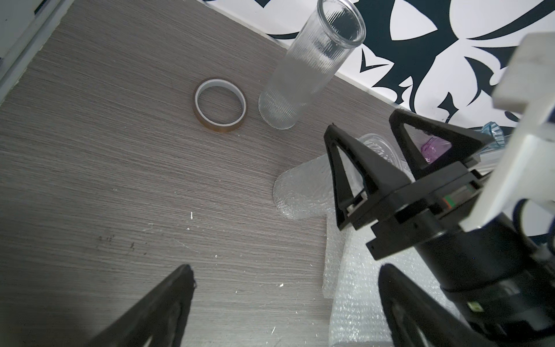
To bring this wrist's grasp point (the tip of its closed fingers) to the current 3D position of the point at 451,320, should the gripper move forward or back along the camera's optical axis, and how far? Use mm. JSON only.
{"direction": "back", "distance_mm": 34}

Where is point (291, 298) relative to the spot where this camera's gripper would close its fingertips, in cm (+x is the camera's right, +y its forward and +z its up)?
(1.4, 22.3, -15.2)

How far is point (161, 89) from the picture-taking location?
313 mm

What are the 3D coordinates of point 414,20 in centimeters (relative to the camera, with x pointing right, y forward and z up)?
(26.6, 39.2, 27.8)

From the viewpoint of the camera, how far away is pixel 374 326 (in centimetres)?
36.4

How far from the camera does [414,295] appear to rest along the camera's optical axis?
0.236 ft

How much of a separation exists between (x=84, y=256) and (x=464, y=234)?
37.0 centimetres

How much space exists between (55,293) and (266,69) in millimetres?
436

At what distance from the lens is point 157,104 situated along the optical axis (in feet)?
1.001

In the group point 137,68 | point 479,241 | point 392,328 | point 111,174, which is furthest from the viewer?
point 137,68

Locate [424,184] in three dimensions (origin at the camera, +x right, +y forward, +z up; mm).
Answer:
(83, 114, -10)

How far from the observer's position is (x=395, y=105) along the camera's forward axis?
584mm

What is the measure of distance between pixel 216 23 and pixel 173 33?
89mm

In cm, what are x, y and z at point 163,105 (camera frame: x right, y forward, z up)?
(-19.1, 30.8, 9.1)

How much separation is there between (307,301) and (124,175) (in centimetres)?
33.5

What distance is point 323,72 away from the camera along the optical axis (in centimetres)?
25.4

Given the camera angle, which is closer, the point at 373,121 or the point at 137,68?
the point at 137,68

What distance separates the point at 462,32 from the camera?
15.78 inches

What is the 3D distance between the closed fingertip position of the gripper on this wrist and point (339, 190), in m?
0.083

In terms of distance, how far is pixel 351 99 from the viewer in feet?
1.622

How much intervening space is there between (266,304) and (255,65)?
409 millimetres

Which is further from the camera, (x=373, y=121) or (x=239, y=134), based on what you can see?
(x=373, y=121)

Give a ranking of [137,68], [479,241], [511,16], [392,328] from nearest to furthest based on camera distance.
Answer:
[392,328] < [479,241] < [137,68] < [511,16]

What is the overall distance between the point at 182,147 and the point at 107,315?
0.697 ft

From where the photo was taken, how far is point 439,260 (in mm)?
121

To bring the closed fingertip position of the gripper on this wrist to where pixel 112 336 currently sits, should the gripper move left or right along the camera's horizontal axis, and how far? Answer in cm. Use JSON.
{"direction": "left", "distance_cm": 5.0}

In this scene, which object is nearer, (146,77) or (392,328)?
(392,328)
